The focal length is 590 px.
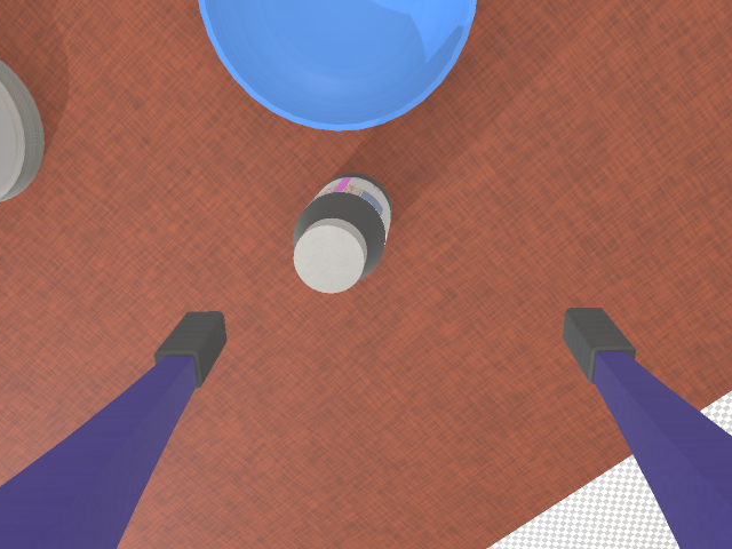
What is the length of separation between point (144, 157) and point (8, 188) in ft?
0.245

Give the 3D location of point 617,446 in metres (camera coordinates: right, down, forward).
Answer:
(0.162, 0.111, 0.371)

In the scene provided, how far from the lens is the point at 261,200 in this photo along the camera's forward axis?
1.120 feet

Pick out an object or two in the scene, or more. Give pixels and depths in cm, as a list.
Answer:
- bottle [342,232]: 24.4 cm

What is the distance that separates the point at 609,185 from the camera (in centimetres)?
31.9

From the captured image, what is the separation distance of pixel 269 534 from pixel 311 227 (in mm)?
271

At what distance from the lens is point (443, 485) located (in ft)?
1.291

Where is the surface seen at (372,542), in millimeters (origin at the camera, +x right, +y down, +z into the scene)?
(5, 190, 415)

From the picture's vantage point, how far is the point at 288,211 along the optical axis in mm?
342

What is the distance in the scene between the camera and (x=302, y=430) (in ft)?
1.279

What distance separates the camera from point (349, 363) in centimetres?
37.0

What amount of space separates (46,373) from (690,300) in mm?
407

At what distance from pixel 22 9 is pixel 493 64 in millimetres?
251

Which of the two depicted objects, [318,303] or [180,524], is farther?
[180,524]

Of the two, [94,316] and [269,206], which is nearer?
[269,206]

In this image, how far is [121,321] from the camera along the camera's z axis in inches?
14.80

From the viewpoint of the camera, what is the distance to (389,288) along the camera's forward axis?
35.1cm
